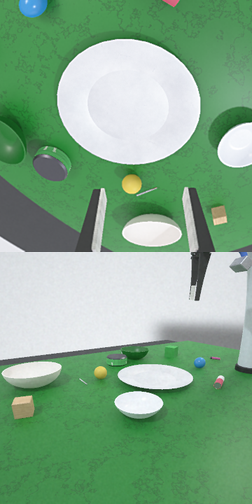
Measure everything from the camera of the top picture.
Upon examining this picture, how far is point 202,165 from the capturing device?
0.431 metres

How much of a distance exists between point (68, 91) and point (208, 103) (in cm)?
23.7

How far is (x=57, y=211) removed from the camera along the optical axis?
62.2 cm

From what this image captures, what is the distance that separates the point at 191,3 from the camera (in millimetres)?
257

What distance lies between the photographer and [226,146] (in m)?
0.386

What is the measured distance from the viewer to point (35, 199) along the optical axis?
0.597 metres

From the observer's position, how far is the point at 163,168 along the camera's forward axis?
1.473ft

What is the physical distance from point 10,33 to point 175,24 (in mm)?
271

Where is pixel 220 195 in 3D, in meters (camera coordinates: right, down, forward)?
(0.238, 0.177, 0.486)

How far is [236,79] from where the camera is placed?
31.2cm

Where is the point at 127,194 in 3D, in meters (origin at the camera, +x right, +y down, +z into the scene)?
(0.003, 0.169, 0.516)

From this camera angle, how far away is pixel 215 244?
66.0 cm

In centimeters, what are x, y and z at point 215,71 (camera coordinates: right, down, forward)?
(14.1, -8.6, 31.1)

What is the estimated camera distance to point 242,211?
0.525m

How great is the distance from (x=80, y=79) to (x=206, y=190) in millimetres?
383
